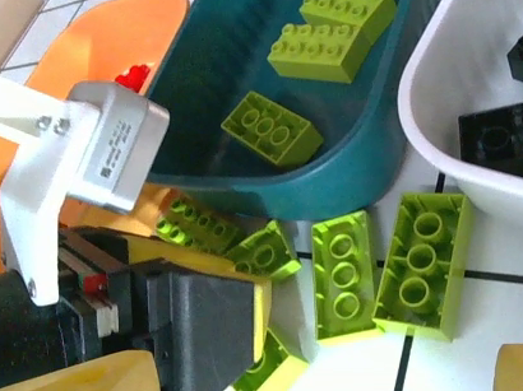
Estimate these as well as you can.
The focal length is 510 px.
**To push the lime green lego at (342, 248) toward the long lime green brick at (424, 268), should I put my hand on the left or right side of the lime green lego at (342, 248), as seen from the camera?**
Left

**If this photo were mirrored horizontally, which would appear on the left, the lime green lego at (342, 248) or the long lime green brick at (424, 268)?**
The long lime green brick

